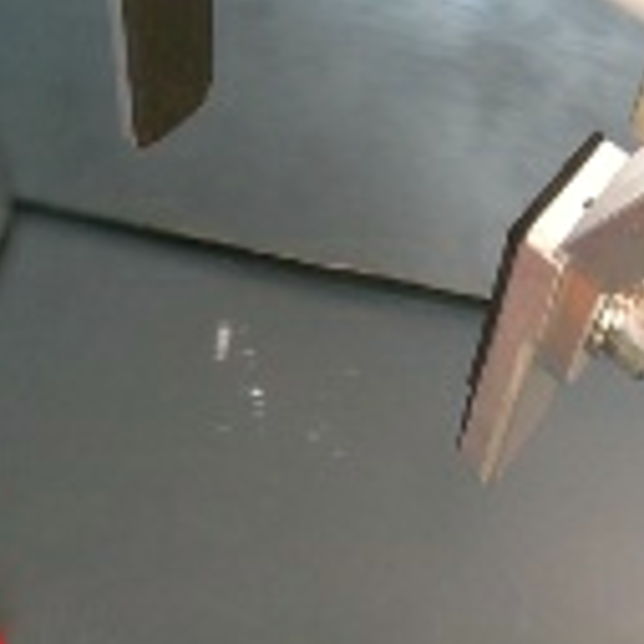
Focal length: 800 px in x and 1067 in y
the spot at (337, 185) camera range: 37.9 centimetres.
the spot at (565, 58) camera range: 36.2 centimetres.
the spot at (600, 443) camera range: 34.3 centimetres.
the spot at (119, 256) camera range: 39.1 centimetres.
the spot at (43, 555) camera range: 30.7 centimetres.
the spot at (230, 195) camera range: 38.6 centimetres.
